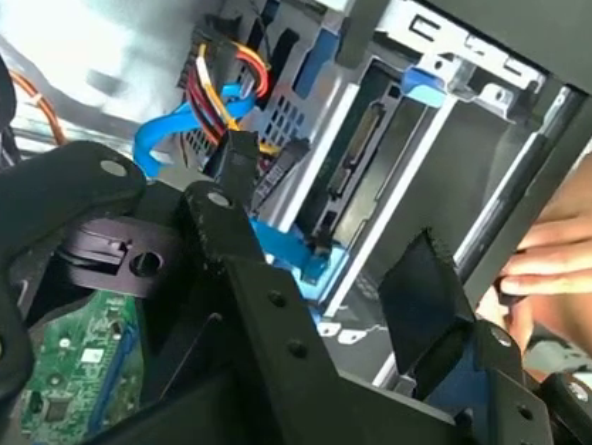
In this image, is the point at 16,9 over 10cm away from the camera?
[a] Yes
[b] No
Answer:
a
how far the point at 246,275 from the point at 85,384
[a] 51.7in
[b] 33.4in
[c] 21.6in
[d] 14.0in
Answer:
d
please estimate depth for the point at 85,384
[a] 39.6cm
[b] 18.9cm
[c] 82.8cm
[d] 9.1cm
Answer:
a
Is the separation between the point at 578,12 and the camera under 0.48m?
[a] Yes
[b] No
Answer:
a
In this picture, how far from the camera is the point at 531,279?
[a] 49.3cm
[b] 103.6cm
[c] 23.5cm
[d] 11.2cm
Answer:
a
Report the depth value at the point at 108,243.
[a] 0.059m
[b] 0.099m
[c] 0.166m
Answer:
b
